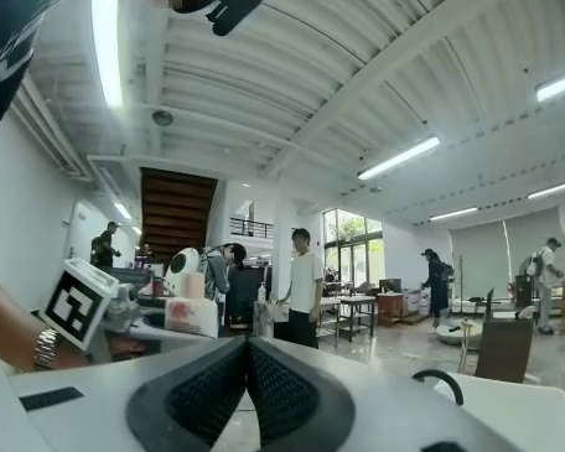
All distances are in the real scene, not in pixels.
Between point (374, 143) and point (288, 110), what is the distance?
4.795ft

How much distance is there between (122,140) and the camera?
2.010 meters

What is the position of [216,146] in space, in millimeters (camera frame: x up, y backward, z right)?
(1238, -2650, -984)

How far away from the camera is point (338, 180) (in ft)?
12.229

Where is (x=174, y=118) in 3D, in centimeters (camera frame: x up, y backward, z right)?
(140.4, -195.5, -131.8)

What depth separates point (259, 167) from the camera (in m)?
3.019

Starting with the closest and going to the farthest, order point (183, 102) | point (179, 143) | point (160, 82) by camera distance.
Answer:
1. point (160, 82)
2. point (183, 102)
3. point (179, 143)

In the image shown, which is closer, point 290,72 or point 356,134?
point 290,72

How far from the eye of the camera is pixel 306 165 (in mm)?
3350

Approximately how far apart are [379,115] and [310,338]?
8.747 feet

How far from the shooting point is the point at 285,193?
123.25 inches

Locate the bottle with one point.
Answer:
(177, 308)

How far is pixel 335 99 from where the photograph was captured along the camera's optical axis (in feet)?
5.809

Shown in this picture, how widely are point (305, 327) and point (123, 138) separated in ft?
10.914

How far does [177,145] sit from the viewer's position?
7.920 ft

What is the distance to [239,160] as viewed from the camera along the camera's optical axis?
9.349 feet

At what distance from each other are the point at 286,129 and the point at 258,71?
0.945m

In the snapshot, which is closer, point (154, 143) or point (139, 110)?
point (139, 110)
